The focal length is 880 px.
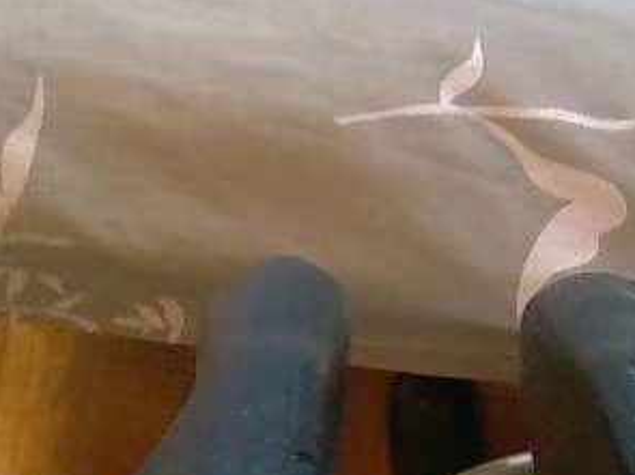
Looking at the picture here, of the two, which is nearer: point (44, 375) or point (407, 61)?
point (407, 61)

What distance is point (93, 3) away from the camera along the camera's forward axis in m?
0.263

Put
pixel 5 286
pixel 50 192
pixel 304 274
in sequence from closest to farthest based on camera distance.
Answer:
pixel 304 274 < pixel 50 192 < pixel 5 286

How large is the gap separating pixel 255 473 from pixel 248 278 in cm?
3.3

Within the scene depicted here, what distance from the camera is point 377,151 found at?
254 mm

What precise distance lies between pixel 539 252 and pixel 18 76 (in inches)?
6.53

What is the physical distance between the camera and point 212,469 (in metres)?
0.063

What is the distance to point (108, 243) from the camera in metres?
0.286

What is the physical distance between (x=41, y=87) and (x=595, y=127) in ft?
0.539

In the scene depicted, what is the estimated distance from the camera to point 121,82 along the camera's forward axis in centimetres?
26.3

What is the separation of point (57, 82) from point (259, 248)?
0.079 meters

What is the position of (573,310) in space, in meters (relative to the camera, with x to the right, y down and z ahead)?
(0.026, 0.007, 0.086)

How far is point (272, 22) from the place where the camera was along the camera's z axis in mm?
254

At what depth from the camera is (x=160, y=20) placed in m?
0.260

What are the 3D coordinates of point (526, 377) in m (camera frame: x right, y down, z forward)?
(0.025, 0.017, 0.102)

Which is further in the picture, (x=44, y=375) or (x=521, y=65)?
(x=44, y=375)

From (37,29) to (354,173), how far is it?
10.4 cm

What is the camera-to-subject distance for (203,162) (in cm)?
26.6

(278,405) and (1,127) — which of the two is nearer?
(278,405)

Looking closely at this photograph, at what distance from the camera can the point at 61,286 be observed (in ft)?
1.117

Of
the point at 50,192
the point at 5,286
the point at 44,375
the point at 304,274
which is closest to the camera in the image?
the point at 304,274

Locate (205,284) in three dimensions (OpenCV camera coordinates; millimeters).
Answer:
(-38, 16, 296)

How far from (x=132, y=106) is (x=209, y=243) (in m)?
0.049
